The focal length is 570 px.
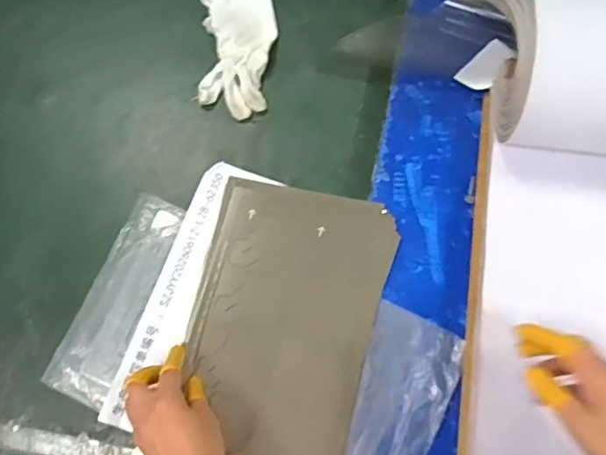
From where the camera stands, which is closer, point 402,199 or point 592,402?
point 592,402

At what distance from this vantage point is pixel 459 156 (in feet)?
2.102

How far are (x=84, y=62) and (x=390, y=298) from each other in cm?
45.2

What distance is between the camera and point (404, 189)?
63.2 centimetres

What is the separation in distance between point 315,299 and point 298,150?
0.170m

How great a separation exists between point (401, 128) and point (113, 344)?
392 mm

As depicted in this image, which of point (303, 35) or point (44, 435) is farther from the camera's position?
point (303, 35)

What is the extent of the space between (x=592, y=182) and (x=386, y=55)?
26.7 cm

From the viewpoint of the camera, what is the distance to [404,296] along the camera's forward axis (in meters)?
0.604

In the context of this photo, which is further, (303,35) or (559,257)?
(303,35)

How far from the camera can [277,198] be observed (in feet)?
2.051

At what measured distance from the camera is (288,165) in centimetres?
63.7

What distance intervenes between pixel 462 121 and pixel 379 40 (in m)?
0.138

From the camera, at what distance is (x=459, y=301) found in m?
0.601

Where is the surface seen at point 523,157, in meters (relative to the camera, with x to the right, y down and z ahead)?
(0.226, -0.071, 0.581)

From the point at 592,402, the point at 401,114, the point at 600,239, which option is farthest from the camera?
the point at 401,114

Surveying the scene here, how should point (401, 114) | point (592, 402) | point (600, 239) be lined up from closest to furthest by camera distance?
point (592, 402), point (600, 239), point (401, 114)

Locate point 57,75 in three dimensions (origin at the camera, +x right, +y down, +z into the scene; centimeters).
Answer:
(-29.2, -18.1, 67.7)

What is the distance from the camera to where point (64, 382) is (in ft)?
1.927

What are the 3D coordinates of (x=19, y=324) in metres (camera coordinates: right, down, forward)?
(-0.300, 0.102, 0.607)

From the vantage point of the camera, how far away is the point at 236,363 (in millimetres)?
580

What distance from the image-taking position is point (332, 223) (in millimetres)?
620

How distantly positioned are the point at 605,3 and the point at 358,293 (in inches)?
15.42
